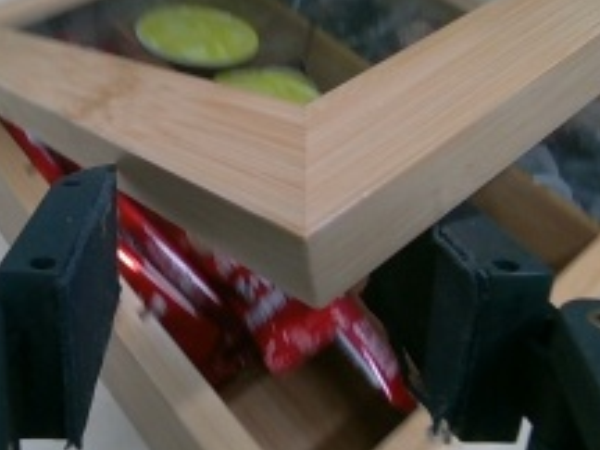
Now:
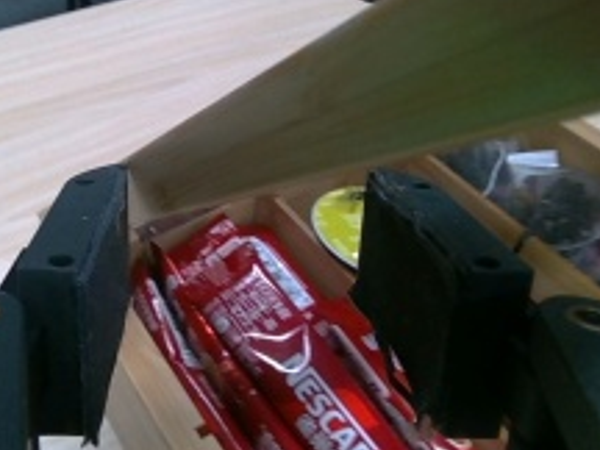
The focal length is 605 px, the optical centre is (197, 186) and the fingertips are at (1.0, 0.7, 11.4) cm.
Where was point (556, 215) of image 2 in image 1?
[351, 20]
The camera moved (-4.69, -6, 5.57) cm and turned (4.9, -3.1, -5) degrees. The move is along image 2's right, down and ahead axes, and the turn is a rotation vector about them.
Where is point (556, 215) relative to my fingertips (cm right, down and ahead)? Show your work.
In image 1: (351, 20)
Lens distortion: small
With the camera's turn undone = (351, 20) rotated by (-4.9, 3.1, 5) degrees = (395, 88)
Parallax in x = 395 - 556 = -161 px
Pixels from centre = 395 - 197 = 198 px
Depth = (focal length * move right - pixels from centre * move ahead) / parallax = (605 * (-4.69) - 198 * 5.57) / (-161) = (-2837.45 - 1102.86) / (-161) = -3940.31 / (-161) = 24.5 cm
Right of the camera ~ 14.7 cm
Down from the camera ~ 1.2 cm
Offset = (right, down, depth) - fingertips = (14.7, 1.2, 24.5) - (1.0, 0.7, 11.4) = (13.7, 0.5, 13.1) cm
Between the fingers? no
